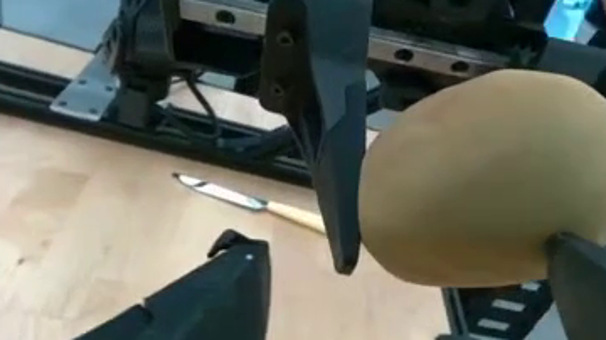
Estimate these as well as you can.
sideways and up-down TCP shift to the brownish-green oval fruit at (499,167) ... 0.02 m to the right / 0.02 m up.
